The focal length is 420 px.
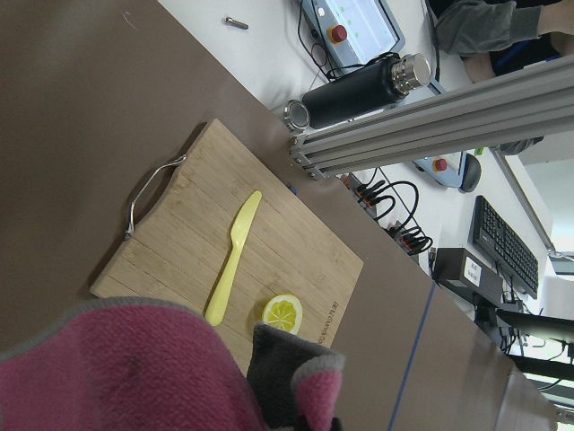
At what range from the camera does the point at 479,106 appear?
0.39m

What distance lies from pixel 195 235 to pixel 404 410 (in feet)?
1.70

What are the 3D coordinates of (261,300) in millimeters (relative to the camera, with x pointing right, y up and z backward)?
(-33, -104, -528)

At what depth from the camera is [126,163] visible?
44.3 cm

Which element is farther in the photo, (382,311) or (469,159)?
(469,159)

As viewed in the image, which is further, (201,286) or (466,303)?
(466,303)

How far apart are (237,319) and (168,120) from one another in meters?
0.25

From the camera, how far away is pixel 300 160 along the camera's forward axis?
587 mm

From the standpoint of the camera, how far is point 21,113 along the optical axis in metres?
0.38

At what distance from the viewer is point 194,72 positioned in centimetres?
50.3

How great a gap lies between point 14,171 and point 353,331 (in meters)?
0.50

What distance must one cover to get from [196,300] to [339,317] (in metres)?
0.24

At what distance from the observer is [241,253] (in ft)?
1.68

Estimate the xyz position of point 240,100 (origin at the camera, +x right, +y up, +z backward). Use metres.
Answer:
(-0.061, 0.153, -0.544)

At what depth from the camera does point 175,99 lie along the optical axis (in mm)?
485

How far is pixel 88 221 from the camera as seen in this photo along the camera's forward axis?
0.41m

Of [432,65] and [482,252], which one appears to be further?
[482,252]

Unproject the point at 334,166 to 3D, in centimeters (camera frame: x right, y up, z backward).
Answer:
(6.4, 7.1, -57.7)

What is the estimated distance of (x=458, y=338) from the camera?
34.26 inches

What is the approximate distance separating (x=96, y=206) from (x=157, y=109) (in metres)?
0.13

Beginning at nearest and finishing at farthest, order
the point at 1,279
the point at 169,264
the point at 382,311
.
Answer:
the point at 1,279
the point at 169,264
the point at 382,311

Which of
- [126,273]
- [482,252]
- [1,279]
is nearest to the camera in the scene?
[1,279]

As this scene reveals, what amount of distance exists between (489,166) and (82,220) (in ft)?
3.87
